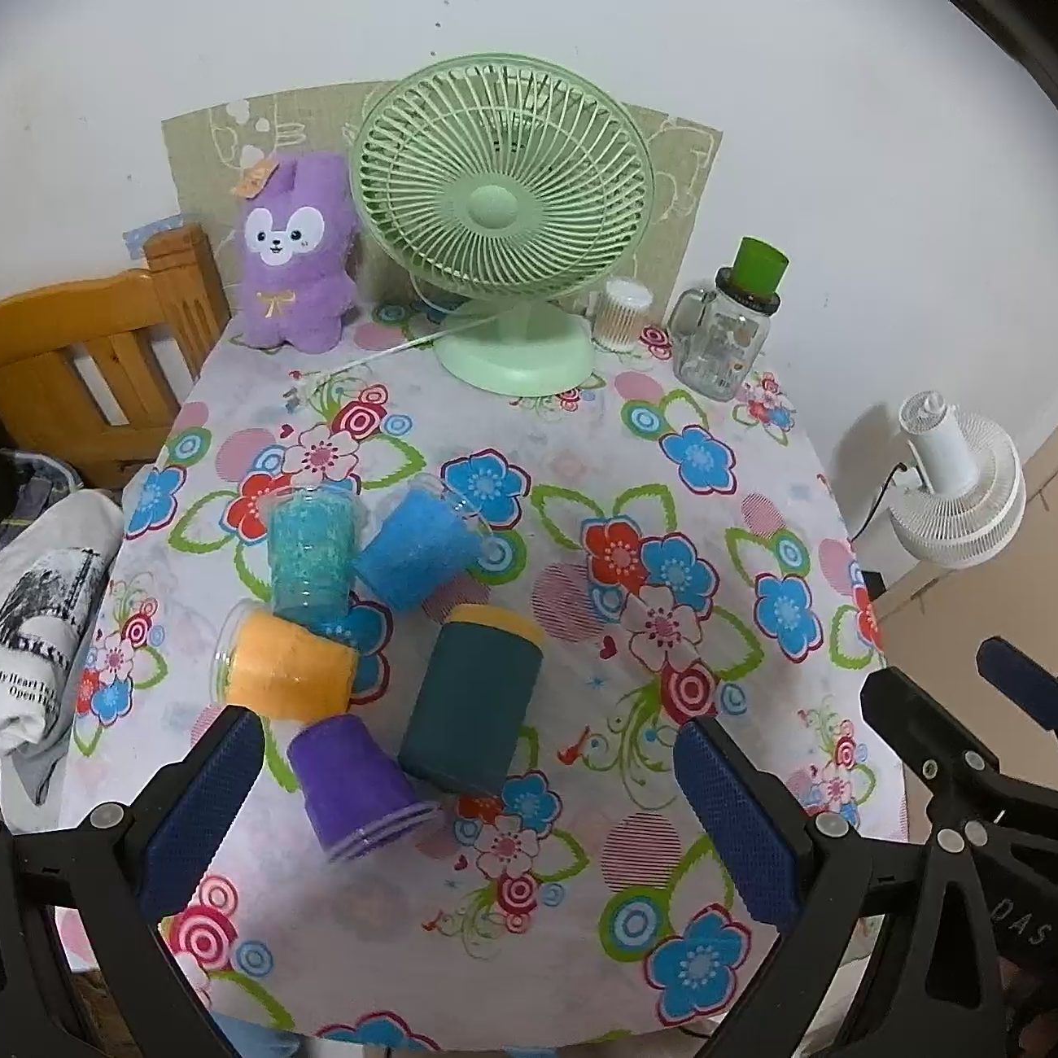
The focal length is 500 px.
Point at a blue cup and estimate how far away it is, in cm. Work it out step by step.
Pixel: (435, 534)
Edges: (384, 522), (458, 574)
Apparent span = √((458 - 384)² + (574 - 522)²) = 90 px
Physical span ≈ 6.1 cm
Distance from the camera = focal length × physical span / apparent span = 500 × 6.1 / 90 = 33.9 cm
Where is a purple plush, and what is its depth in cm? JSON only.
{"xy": [295, 291], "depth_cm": 43.4}
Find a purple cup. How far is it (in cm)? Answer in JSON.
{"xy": [363, 802], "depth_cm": 23.7}
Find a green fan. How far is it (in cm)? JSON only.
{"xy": [499, 174], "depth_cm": 24.6}
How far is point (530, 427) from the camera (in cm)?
45.3
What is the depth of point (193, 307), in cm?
48.5
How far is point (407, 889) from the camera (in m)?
0.27
